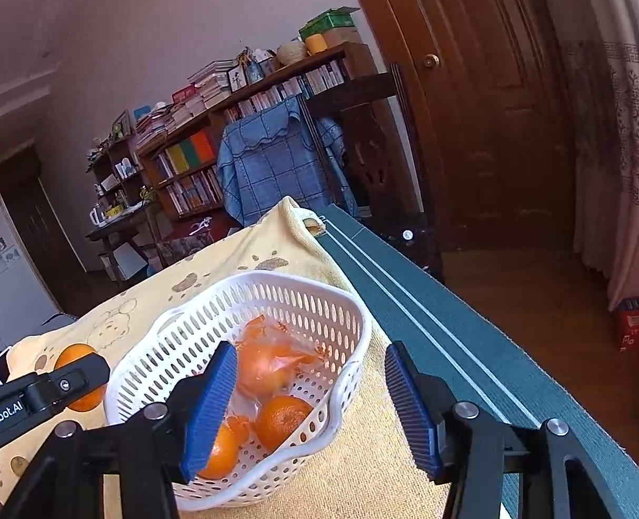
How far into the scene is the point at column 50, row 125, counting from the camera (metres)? 2.81 metres
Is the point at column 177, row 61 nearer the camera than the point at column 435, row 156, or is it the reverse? the point at column 435, row 156
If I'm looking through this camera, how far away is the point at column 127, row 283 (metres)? 2.89 metres
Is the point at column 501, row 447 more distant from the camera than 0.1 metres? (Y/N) N
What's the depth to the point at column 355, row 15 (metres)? 1.11 metres
